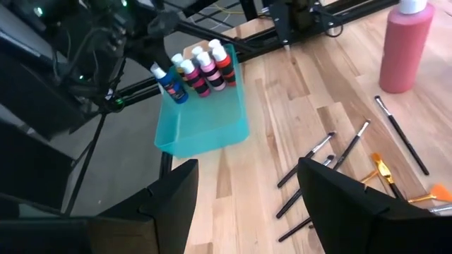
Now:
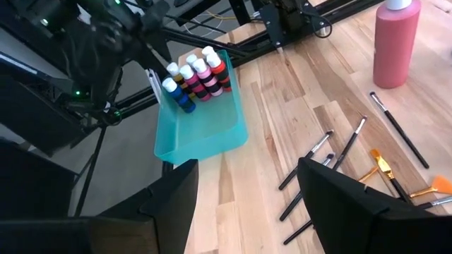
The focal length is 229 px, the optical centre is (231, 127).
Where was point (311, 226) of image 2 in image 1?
[308, 225]
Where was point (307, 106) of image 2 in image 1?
[311, 106]
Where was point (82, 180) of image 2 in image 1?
[79, 165]
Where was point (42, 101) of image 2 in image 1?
[43, 85]
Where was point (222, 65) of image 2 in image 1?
[228, 60]
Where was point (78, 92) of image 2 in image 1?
[81, 77]
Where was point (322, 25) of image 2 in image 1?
[331, 25]
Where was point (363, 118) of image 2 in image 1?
[366, 122]
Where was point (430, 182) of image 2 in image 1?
[429, 189]
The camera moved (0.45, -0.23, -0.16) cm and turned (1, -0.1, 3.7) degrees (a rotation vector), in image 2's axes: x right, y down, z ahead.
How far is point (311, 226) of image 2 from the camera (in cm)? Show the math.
Match in image 1: (308, 225)
Lens distortion: small
Corrected for the turn = (308, 225) rotated by (-1, 0.1, -3.7) degrees = (315, 225)
Parallax in x = 315 - 311 = 4 px, too small to triangulate
Depth by eye ~ 32.6 cm
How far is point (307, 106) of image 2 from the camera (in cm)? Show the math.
Match in image 1: (311, 106)
Lens distortion: small
Corrected for the turn = (311, 106) rotated by (-1, 0.1, -3.7) degrees = (310, 105)
Parallax in x = 310 - 307 = 3 px, too small to triangulate
Depth by eye ~ 44.5 cm
